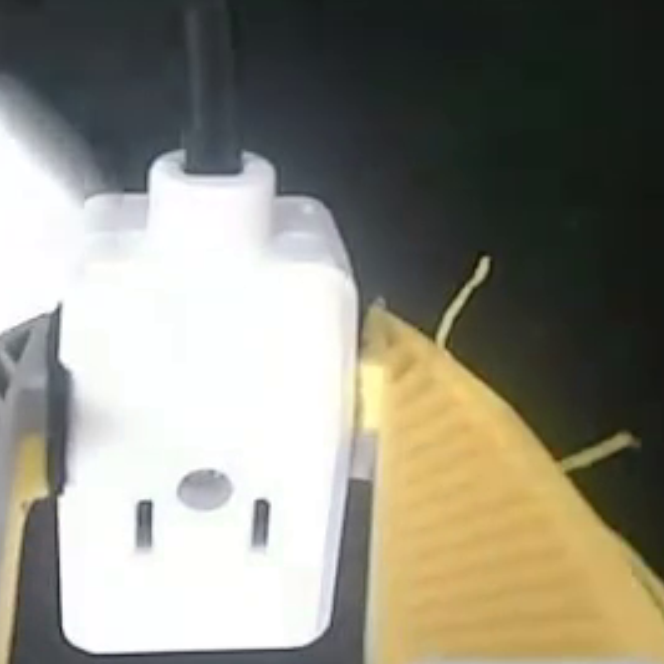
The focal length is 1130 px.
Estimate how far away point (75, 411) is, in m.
0.12
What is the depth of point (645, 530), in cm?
23.8
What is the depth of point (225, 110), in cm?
12.6
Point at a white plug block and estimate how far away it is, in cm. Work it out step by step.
Position in the image: (207, 309)
Edge pixels: (72, 403), (350, 407)
Apparent size = √((350 − 72)² + (407 − 403)²) = 278 px
True size ≈ 3.1 cm
Distance from the camera = focal length × true size / apparent size = 1130 × 3.1 / 278 = 12.6 cm
